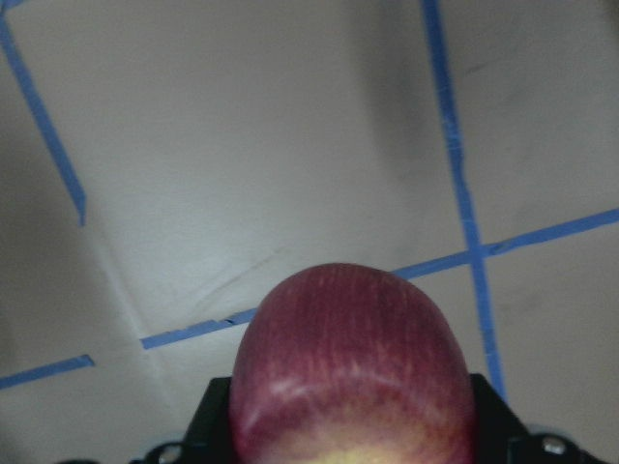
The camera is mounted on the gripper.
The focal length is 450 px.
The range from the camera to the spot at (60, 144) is 28.4cm.
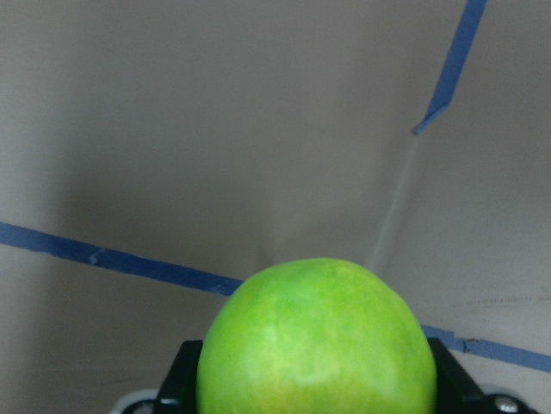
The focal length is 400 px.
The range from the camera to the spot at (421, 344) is 13.7cm.
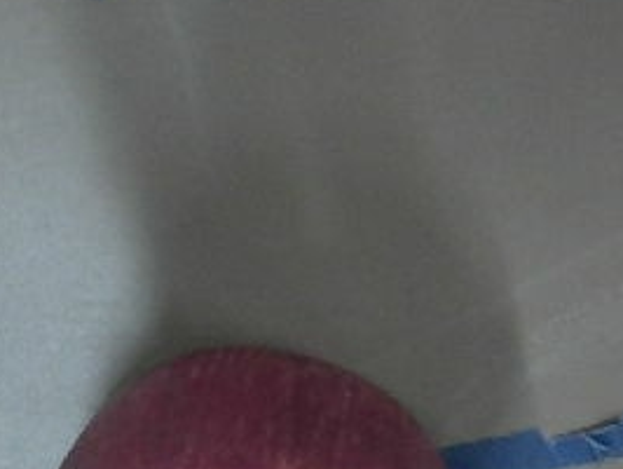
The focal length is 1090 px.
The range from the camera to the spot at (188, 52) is 18.4cm.
